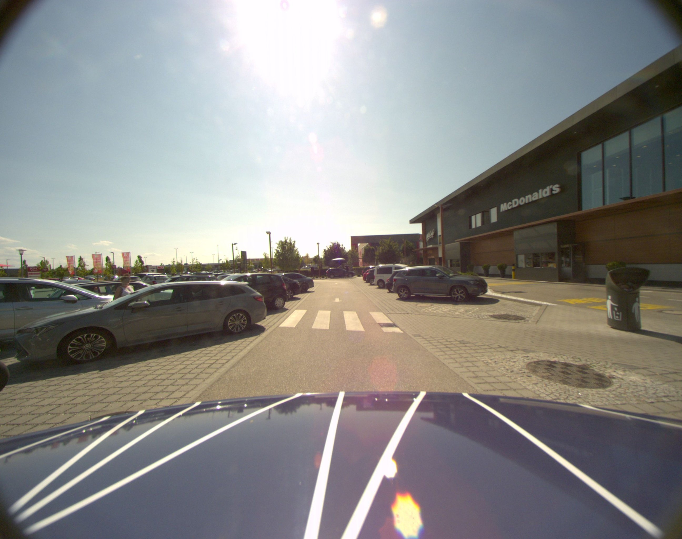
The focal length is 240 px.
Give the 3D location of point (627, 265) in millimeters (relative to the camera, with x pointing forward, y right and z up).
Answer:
(12275, 14600, 356)

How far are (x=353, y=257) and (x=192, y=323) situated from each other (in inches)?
2702

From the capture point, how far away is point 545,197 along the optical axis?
1665cm

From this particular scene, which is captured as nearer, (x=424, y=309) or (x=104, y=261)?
(x=424, y=309)

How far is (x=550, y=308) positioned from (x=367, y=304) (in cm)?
706

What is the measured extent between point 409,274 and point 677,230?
1151 centimetres

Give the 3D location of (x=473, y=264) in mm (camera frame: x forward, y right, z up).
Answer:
(26120, 14272, 837)

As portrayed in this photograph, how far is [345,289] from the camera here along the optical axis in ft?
64.9

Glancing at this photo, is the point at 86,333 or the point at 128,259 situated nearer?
the point at 86,333

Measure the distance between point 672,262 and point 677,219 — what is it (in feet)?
6.03

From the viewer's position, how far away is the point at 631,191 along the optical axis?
1207 centimetres

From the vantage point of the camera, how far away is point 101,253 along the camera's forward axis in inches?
1978

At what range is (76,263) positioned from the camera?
5207 centimetres

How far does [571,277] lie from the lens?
15000 mm

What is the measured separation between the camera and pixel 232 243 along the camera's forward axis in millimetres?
38423

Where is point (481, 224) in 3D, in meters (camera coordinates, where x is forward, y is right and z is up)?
(24.78, 14.34, 4.93)

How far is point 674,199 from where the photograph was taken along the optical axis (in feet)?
33.2

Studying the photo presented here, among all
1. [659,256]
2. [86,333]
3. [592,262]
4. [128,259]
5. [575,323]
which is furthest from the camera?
[128,259]

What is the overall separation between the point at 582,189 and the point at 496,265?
898 cm

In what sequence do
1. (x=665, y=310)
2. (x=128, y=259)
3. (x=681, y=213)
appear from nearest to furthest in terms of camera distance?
(x=665, y=310) → (x=681, y=213) → (x=128, y=259)

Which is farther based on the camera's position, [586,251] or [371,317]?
[586,251]

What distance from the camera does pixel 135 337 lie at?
4863 mm

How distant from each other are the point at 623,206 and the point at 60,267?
278 feet
